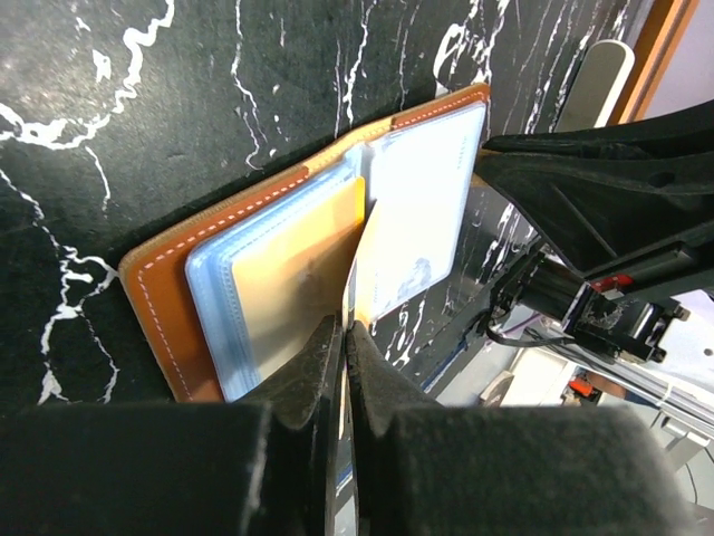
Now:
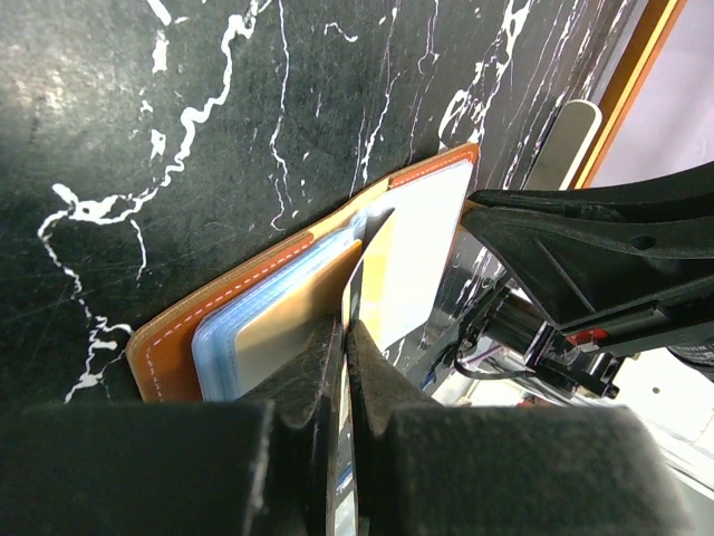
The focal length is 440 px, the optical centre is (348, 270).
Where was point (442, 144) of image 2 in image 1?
[440, 85]
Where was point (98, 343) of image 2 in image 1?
[71, 274]
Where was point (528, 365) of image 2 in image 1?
[566, 332]
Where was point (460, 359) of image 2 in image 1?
[493, 326]
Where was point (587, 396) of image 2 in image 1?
[631, 362]
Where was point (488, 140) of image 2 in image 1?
[497, 83]
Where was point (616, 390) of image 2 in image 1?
[663, 353]
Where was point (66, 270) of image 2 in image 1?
[23, 195]
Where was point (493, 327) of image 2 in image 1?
[529, 295]
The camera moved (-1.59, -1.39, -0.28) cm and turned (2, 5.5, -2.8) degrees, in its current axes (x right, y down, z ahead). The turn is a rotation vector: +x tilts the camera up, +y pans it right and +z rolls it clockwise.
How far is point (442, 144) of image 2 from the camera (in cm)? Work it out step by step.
In image 1: (440, 85)
Lens distortion: small
With the camera's turn undone = (440, 85) rotated by (-2, -5.5, 2.8) degrees = (404, 109)
Shift in x = 404 - 442 = -38 px
Pixels from centre = 404 - 348 = 56 px
Depth = (focal length * move right - pixels from centre * move ahead) / shift = (440 * (-1.59) - 56 * (-0.28)) / (-38) = (-699.6 - (-15.68)) / (-38) = -683.92 / (-38) = 18.0 cm
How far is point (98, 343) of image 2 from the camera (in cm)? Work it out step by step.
In image 1: (71, 274)
Lens distortion: small
With the camera's turn undone = (71, 274) rotated by (-2, -5.5, 2.8) degrees = (8, 275)
Shift in x = 8 - 98 = -90 px
Pixels from centre = 8 - 348 = -340 px
Depth = (focal length * move right - pixels from centre * move ahead) / shift = (440 * (-1.59) - (-340) * (-0.28)) / (-90) = (-699.6 - 95.2) / (-90) = -794.8 / (-90) = 8.8 cm
